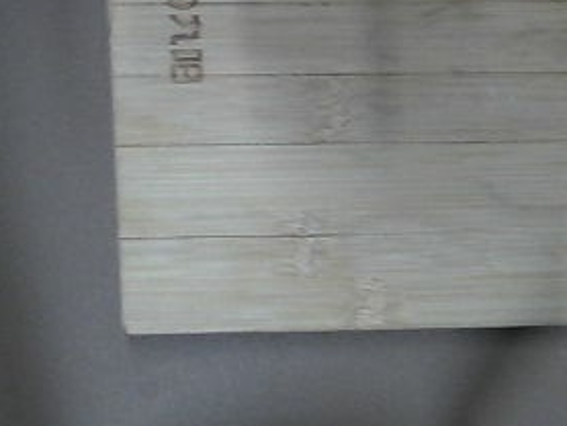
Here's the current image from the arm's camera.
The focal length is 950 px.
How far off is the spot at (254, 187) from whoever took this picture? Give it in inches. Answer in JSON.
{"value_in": 12.3}
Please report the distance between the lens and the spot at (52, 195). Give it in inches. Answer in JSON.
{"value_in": 12.4}
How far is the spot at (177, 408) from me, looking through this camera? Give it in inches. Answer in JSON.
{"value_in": 13.2}
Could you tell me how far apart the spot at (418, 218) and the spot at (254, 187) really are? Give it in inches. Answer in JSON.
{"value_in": 2.2}
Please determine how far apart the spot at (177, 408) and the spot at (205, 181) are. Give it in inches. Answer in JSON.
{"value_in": 3.3}
